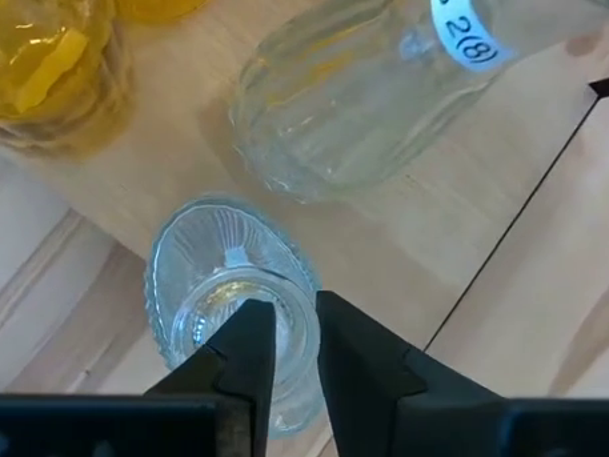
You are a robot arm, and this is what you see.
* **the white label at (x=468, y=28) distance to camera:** 7.8 cm
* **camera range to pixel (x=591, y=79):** 28.6 cm
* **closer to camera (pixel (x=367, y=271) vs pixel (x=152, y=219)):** pixel (x=152, y=219)
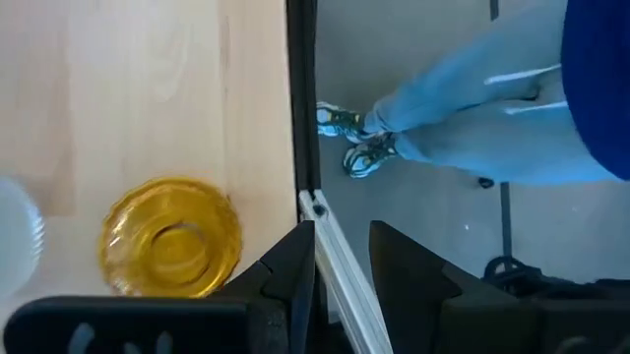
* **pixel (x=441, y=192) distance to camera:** 149.8 cm
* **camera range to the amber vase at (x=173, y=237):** 13.6 cm
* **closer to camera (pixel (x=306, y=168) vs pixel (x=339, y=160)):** pixel (x=306, y=168)
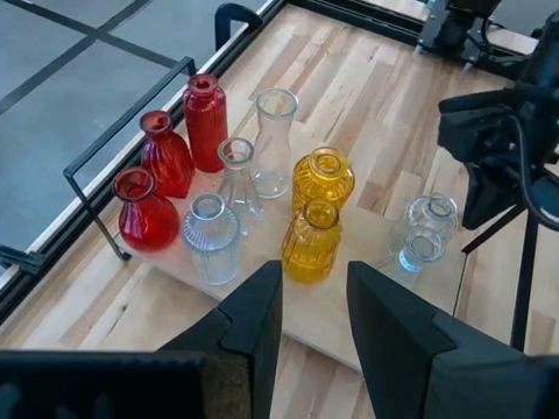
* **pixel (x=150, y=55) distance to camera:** 206.7 cm
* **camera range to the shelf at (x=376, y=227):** 49.8 cm
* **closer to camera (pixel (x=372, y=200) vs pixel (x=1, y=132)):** pixel (x=372, y=200)
